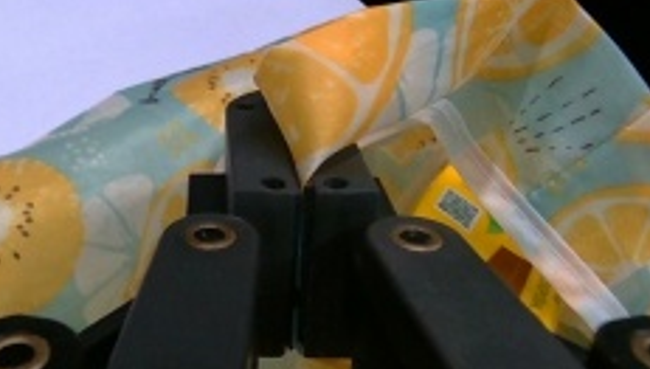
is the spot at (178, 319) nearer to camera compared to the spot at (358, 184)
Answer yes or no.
yes
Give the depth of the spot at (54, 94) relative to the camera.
258 millimeters
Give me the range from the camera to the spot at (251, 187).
85 millimeters
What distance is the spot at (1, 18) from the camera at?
270 millimeters
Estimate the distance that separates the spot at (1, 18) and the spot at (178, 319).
269 millimeters
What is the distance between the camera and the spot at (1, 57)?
256 millimeters
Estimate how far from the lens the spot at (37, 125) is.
242 millimeters
